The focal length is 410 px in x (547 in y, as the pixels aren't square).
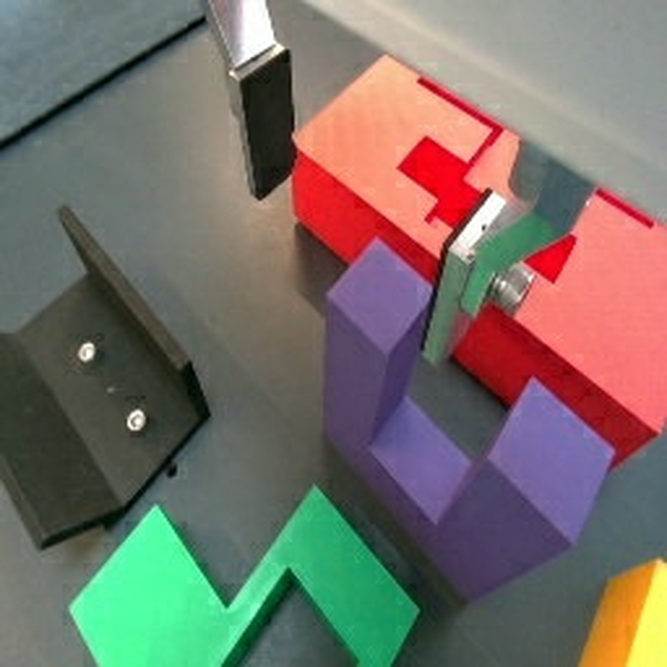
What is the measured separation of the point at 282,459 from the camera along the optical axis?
0.751 feet

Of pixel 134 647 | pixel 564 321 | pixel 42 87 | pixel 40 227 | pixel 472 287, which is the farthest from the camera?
pixel 42 87

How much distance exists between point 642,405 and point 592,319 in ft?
0.123

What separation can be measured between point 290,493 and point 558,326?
15.3 cm

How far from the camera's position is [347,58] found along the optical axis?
1.302 ft

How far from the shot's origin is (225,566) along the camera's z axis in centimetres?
20.6

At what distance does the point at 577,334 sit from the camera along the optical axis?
200 millimetres

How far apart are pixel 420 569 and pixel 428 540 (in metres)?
0.018

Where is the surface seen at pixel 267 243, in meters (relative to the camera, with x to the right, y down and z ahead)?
(-0.043, -0.049, 0.295)

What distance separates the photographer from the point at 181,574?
0.576 feet

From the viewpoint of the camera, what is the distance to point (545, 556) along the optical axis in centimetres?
12.9

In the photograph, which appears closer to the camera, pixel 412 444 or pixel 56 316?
pixel 412 444

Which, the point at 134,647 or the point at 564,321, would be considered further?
the point at 564,321

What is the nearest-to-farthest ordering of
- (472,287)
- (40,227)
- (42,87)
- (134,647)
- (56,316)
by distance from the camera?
(472,287) < (134,647) < (56,316) < (40,227) < (42,87)

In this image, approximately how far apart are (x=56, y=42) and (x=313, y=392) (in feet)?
1.080

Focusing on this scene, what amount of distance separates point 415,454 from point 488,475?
66mm

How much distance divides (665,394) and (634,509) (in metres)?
0.062

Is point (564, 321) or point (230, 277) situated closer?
point (564, 321)

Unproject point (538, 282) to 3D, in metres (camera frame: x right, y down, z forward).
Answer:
(0.113, -0.020, 0.215)

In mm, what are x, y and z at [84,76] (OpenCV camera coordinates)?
(-216, -172, 360)

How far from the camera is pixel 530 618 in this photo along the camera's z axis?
0.198 metres

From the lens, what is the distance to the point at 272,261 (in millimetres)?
288

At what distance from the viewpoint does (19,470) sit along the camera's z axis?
188 millimetres
